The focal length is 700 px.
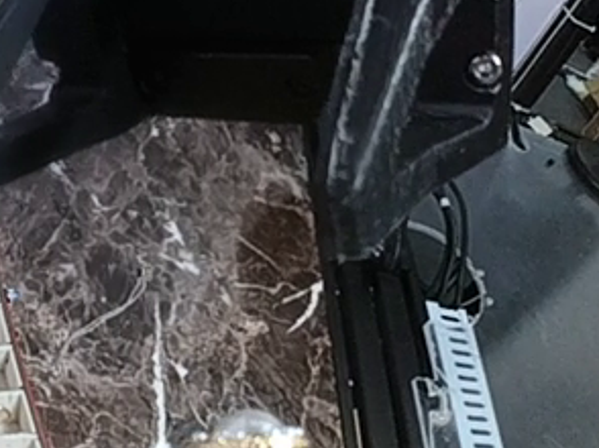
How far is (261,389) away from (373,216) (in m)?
0.326

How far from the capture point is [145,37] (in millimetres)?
175

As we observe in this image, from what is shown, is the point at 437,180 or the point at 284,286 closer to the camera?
the point at 437,180

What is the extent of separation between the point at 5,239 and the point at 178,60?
0.856 feet

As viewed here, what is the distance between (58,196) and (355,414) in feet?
0.760

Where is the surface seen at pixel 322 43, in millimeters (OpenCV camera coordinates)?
(6, -43, 162)

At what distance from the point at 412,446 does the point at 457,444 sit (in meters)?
0.038

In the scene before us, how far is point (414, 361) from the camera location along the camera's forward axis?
0.478 meters

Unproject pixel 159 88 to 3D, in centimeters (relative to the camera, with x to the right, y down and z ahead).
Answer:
(-3.7, -3.5, 17.9)

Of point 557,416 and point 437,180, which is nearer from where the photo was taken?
point 437,180

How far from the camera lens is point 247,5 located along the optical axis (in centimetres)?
16.2

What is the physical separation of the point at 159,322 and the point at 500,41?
307 millimetres

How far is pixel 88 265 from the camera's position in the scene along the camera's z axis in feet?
1.328

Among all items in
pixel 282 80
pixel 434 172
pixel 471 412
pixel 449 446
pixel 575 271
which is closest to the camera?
pixel 434 172

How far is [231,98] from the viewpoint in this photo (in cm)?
17.5

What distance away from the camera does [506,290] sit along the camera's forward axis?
584mm

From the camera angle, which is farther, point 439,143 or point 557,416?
point 557,416

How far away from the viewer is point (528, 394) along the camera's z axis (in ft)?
1.665

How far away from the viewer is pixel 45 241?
15.76 inches

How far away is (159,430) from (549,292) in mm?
398

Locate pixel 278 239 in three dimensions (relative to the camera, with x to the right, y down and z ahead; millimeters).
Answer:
(-15, 11, 499)

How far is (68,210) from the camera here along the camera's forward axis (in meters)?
0.424

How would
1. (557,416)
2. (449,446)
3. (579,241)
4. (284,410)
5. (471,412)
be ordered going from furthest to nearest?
(579,241) > (557,416) > (471,412) > (449,446) > (284,410)
